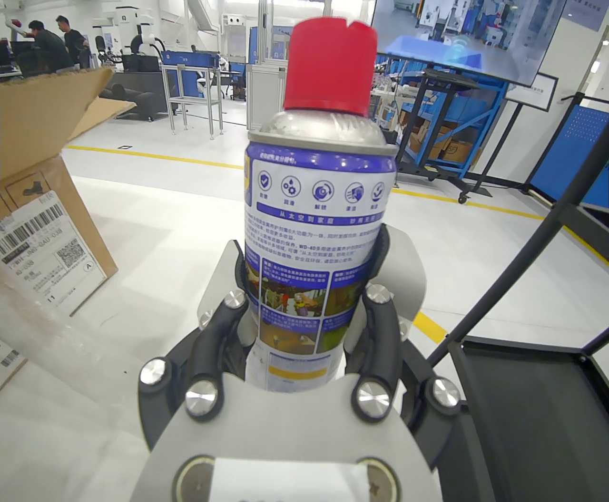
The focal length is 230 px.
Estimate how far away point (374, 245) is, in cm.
9.5
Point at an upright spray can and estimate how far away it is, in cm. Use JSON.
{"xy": [316, 237], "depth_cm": 7.9}
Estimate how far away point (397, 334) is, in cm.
6.9
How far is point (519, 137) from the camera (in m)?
2.278
